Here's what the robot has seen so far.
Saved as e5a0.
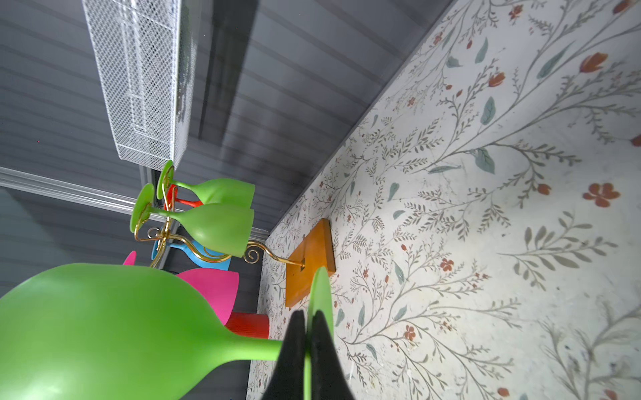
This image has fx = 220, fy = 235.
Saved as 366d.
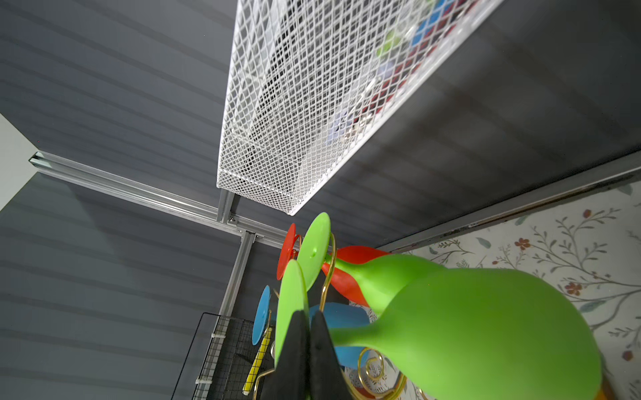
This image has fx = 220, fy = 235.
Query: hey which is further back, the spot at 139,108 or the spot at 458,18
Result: The spot at 139,108
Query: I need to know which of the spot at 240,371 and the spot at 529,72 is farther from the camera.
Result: The spot at 240,371
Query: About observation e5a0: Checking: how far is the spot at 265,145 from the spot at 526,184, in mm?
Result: 545 millimetres
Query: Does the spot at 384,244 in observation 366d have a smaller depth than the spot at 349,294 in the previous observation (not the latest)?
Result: No
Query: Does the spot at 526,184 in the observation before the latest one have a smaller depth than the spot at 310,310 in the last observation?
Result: Yes
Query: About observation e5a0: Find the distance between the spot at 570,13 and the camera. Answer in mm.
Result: 207 millimetres
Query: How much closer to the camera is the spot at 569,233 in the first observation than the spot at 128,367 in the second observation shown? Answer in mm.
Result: 338 millimetres
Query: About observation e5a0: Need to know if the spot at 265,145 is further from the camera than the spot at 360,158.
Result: Yes
